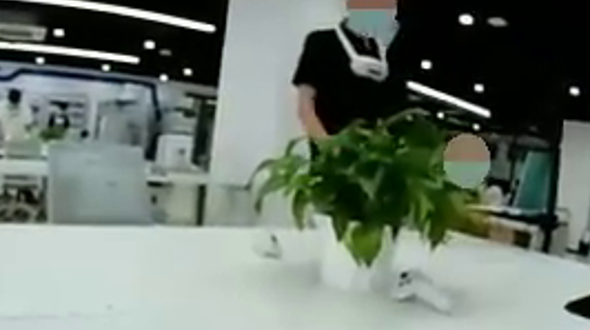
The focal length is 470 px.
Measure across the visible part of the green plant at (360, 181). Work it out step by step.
Actual span ~ 22.4 cm
Endpoints: (347, 130), (379, 255)
Span in the image = sqrt((379 - 347)**2 + (255 - 130)**2) = 129 px
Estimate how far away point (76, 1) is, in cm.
428.4
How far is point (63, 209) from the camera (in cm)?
168.7
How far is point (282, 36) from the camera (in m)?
3.02
